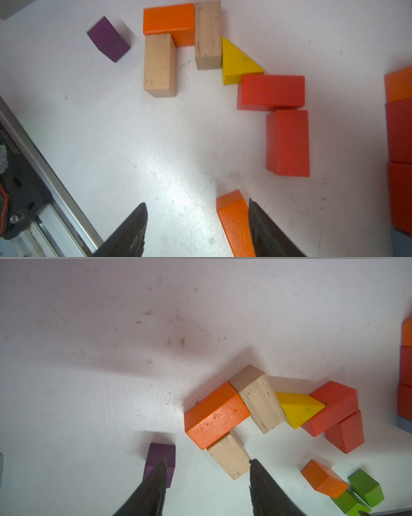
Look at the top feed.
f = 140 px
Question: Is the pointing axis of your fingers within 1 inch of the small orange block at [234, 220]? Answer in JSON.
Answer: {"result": false}

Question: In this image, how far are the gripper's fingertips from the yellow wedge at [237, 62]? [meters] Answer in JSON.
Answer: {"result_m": 0.132}

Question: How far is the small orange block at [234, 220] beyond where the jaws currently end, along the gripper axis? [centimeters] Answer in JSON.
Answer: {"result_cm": 2.4}

